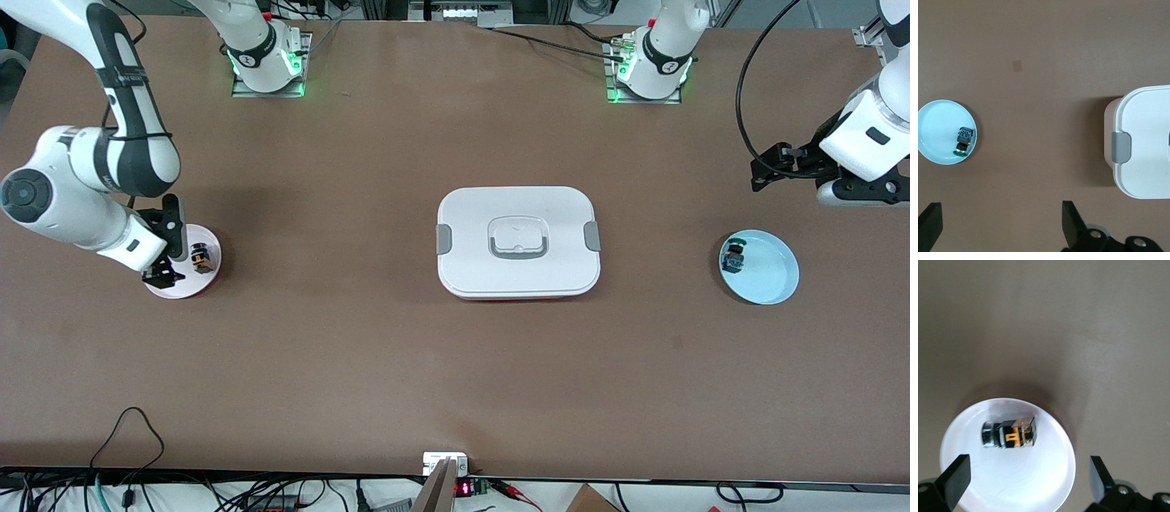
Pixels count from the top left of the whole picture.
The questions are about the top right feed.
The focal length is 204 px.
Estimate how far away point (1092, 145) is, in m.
0.564
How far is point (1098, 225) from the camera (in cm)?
59.8
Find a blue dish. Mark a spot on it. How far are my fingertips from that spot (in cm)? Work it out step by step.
Where the fingertips would meet: at (1003, 204), depth ≈ 16.4 cm
Blue dish: at (925, 131), depth ≈ 58.0 cm
Forward = object depth - fingertip depth = 58.0 - 16.4 = 41.6 cm
Right of the fingertips ≈ -24.9 cm
Down from the fingertips ≈ -5.2 cm
Total distance = √(forward² + right² + down²) = √(41.6² + (-24.9)² + (-5.2)²) = 48.8 cm
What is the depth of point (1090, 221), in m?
0.598
